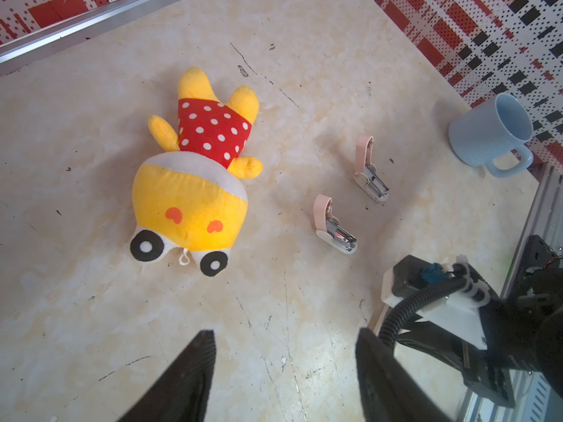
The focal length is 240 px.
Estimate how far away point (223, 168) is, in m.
0.27
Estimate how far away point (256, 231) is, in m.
0.32
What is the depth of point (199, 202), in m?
0.23
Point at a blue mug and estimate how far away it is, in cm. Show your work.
Pixel: (491, 131)
Edge pixels: (475, 107), (516, 173)
Size in pixels = sqrt((516 - 475)^2 + (173 - 107)^2) = 78 px
Actual size: about 14.1 cm
Distance = focal length * actual size / size in pixels = 240 * 14.1 / 78 = 43.4 cm
